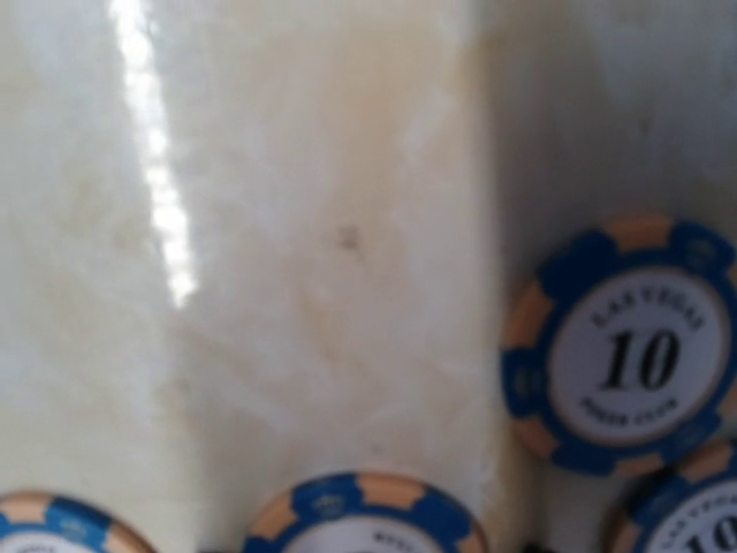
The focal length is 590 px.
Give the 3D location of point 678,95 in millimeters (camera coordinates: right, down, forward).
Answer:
(40, -23, 68)

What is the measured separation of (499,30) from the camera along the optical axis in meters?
0.07

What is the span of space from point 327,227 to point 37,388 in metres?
0.05

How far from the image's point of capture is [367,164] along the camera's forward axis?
0.07 m

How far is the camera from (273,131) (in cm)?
7.0

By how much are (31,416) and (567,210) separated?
0.276ft

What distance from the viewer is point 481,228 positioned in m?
0.07

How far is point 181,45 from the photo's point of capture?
6.6 centimetres

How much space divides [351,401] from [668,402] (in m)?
0.05

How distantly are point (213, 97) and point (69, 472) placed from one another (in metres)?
0.06

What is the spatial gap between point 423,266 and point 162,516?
59 millimetres

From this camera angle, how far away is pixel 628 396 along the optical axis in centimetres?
7.9

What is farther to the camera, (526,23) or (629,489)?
(629,489)

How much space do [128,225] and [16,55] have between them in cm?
2.7

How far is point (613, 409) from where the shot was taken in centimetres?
8.0

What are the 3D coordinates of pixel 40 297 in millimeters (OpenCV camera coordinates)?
(-46, 3, 77)

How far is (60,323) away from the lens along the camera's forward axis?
78 mm

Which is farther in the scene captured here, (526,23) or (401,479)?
(401,479)

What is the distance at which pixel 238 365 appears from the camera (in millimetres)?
80

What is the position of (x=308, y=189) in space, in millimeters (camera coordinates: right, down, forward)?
(-7, -11, 72)
